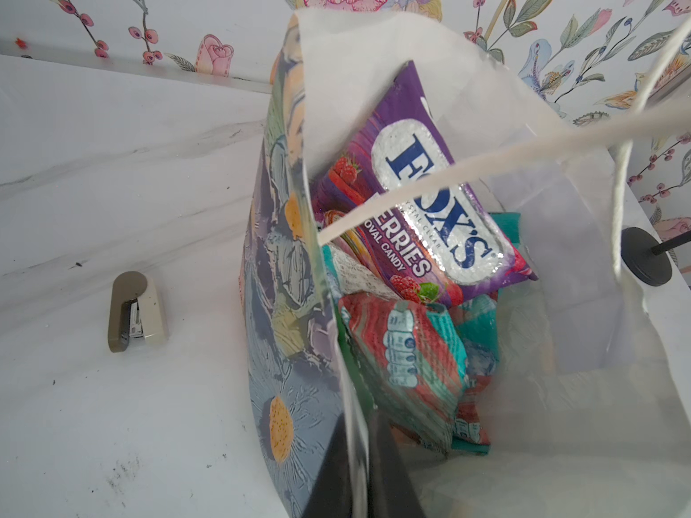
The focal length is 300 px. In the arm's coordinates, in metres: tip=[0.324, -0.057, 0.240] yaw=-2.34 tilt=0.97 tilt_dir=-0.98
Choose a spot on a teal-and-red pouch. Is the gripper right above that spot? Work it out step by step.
Teal-and-red pouch: pixel (406, 361)
Going straight down, the gripper lands at: (289, 428)
Offset right in the image ≈ 0.023 m
Offset up in the image ≈ 0.022 m
Image right, in the arm's axes = (cos(yaw), sin(yaw)) = (cos(-2.34), sin(-2.34)) = (-0.696, -0.718)
Image up, in the arm's axes = (-sin(yaw), cos(yaw)) = (0.718, -0.696)
Move = offset right × image right + offset up × image up = 0.023 × (-0.696, -0.718) + 0.022 × (0.718, -0.696) = (0.000, -0.032) m
Target = tip + move = (0.324, -0.057) + (0.000, -0.032) = (0.324, -0.089) m
Length of the move = √(0.000² + (-0.032)²) = 0.032 m
Lined up (within 0.02 m)? 0.032 ≥ 0.02, so no
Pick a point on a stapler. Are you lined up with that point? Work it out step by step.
Stapler: pixel (138, 312)
Going straight down, the gripper lands at: (289, 428)
Offset right in the image ≈ -0.146 m
Offset up in the image ≈ 0.089 m
Image right, in the arm's axes = (cos(yaw), sin(yaw)) = (cos(-2.34), sin(-2.34)) = (-0.696, -0.718)
Image up, in the arm's axes = (-sin(yaw), cos(yaw)) = (0.718, -0.696)
Move = offset right × image right + offset up × image up = -0.146 × (-0.696, -0.718) + 0.089 × (0.718, -0.696) = (0.166, 0.043) m
Target = tip + move = (0.324, -0.057) + (0.166, 0.043) = (0.490, -0.014) m
Length of the move = √(0.166² + 0.043²) = 0.171 m
Lined up (within 0.02 m)? 0.171 ≥ 0.02, so no
